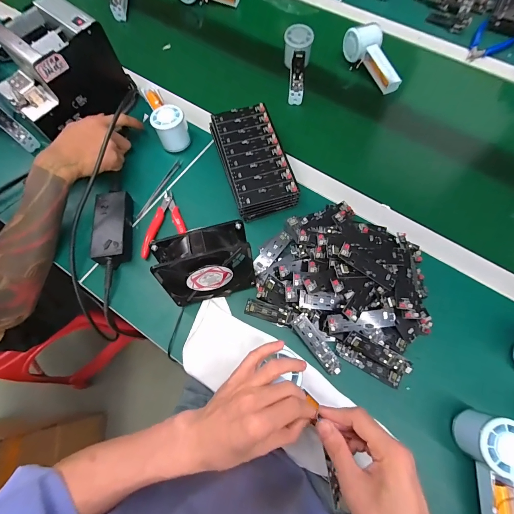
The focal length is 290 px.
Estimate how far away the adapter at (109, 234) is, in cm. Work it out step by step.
Edges: (118, 191), (115, 268)
Physical size across the line of sight: about 12.2 cm
Size in pixels = sqrt((118 - 115)^2 + (268 - 191)^2) = 77 px
Depth = focal length * physical size / size in pixels = 290 * 12.2 / 77 = 45.9 cm
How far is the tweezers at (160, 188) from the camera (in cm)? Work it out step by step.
Edges: (180, 160), (133, 224)
Physical size across the line of sight: about 13.7 cm
Size in pixels = sqrt((180 - 133)^2 + (224 - 160)^2) = 79 px
Depth = focal length * physical size / size in pixels = 290 * 13.7 / 79 = 50.3 cm
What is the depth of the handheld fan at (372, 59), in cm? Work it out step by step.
Edges: (356, 26), (384, 95)
Physical size across the line of sight: about 14.8 cm
Size in pixels = sqrt((384 - 356)^2 + (95 - 26)^2) = 74 px
Depth = focal length * physical size / size in pixels = 290 * 14.8 / 74 = 58.0 cm
